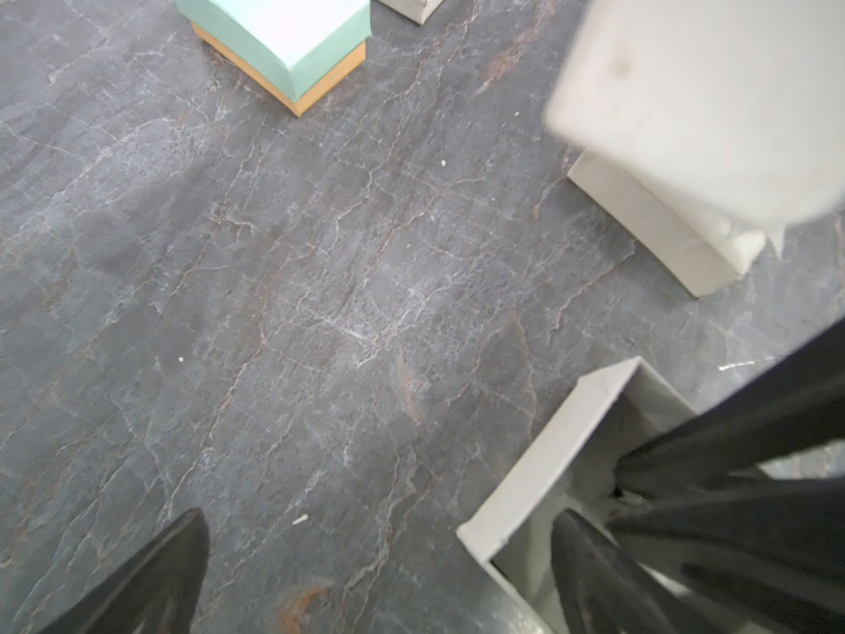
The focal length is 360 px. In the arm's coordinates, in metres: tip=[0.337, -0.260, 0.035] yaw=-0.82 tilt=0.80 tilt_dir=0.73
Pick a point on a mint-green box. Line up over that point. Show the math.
Mint-green box: pixel (283, 44)
Spot straight below the gripper: (379, 503)
Gap right in the picture ~ -0.040 m
Gap up in the picture ~ 0.165 m
Picture right, in the arm's axes = (cos(yaw), sin(yaw)) = (cos(-0.82), sin(-0.82)) = (0.682, -0.731)
Picture up, in the arm's axes = (-sin(yaw), cos(yaw)) = (0.731, 0.682)
Move = gap right * picture right + gap up * picture up = -0.040 * (0.682, -0.731) + 0.165 * (0.731, 0.682) = (0.093, 0.142) m
Target = tip + move = (0.337, -0.260) + (0.093, 0.142) = (0.430, -0.118) m
Distance to move = sqrt(0.093**2 + 0.142**2) = 0.170 m
Lined up already (within 0.02 m)? 0.170 >= 0.02, so no
